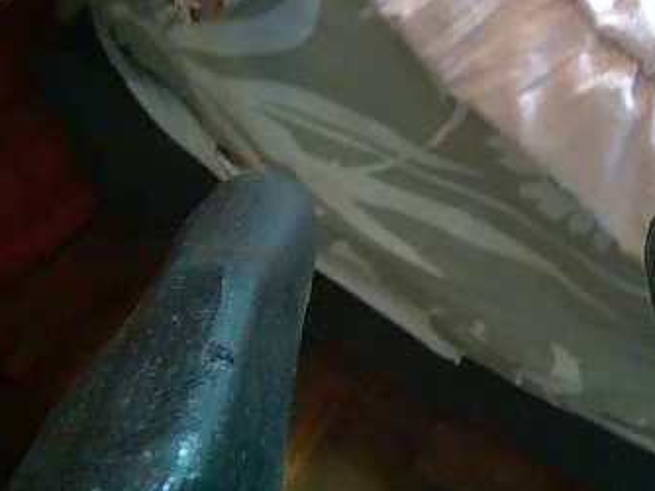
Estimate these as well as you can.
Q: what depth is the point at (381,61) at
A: Approximately 325 mm.
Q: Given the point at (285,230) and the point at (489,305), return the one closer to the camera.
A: The point at (285,230) is the nearer one.
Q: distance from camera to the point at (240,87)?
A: Approximately 382 mm.
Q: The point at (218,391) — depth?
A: Its depth is about 63 mm.
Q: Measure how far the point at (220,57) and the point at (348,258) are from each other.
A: Roughly 129 mm in a straight line.
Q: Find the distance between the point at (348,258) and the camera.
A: Depth: 437 mm.
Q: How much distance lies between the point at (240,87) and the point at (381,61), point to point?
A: I'd say 85 mm.
